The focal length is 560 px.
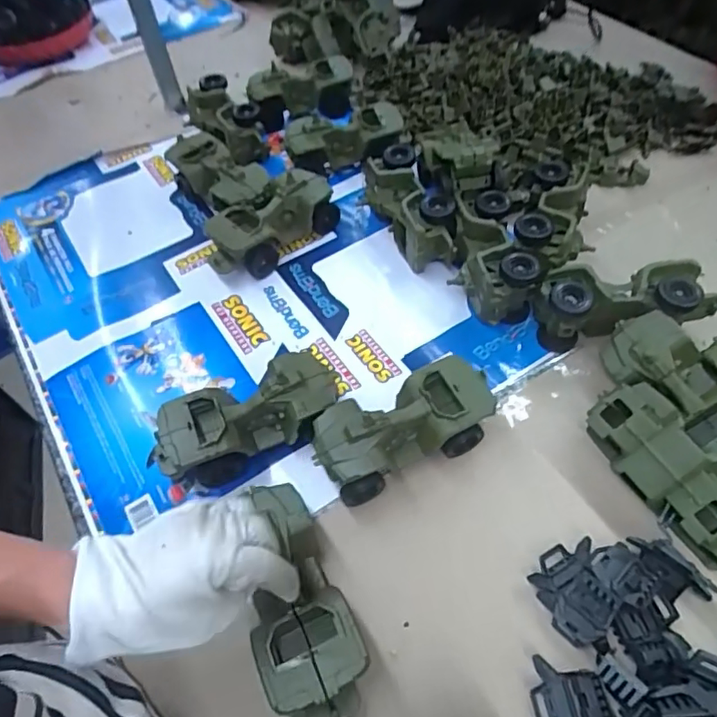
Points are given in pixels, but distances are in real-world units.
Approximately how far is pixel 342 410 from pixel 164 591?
9.51 inches

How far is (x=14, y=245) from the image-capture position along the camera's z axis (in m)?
0.801

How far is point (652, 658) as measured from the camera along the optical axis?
0.444 meters

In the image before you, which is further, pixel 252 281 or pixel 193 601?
pixel 252 281

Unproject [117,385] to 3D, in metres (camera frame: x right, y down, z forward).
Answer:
(-0.279, 0.032, 0.644)

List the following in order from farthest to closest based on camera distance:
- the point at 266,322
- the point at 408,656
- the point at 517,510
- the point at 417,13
the point at 417,13
the point at 266,322
the point at 517,510
the point at 408,656

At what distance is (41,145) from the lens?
1038 mm

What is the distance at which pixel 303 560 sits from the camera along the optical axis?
490 mm

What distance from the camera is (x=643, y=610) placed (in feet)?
1.528

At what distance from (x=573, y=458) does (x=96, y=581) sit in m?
0.439

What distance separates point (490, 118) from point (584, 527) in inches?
24.19

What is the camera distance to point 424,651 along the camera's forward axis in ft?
1.556

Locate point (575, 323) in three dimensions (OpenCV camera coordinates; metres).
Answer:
(0.236, -0.038, 0.604)

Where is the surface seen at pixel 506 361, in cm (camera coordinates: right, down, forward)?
(17.3, 0.4, 65.2)

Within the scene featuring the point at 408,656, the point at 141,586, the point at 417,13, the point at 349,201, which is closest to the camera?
the point at 141,586

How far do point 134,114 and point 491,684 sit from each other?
3.347 feet

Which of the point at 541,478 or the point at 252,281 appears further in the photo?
the point at 252,281

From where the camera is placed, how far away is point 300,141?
2.615 ft

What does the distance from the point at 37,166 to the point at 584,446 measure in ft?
3.601

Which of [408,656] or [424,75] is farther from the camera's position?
[424,75]

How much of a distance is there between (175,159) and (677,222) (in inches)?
27.59

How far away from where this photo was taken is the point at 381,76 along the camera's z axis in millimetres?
951

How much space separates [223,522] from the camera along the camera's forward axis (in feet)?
1.242
